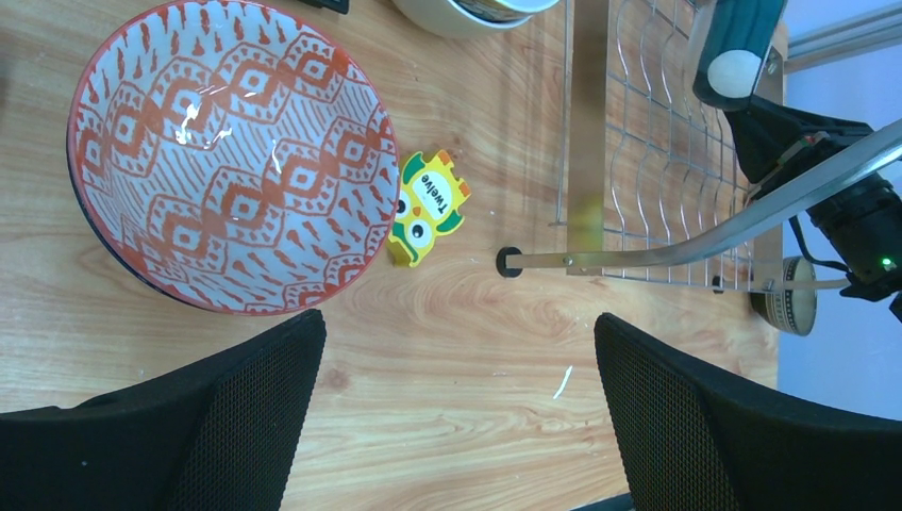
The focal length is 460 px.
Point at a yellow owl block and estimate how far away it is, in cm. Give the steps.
Pixel: (433, 191)
Edges: (419, 263), (442, 151)
Apparent size = sqrt((442 - 419)^2 + (263 - 151)^2) = 114 px
Real size: about 7.3 cm
Depth = focal length * real size / apparent size = 460 * 7.3 / 114 = 29.5 cm
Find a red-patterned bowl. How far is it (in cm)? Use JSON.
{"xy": [230, 137], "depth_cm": 20.6}
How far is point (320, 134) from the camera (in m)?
0.220
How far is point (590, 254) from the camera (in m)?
0.279
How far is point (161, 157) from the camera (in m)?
0.186
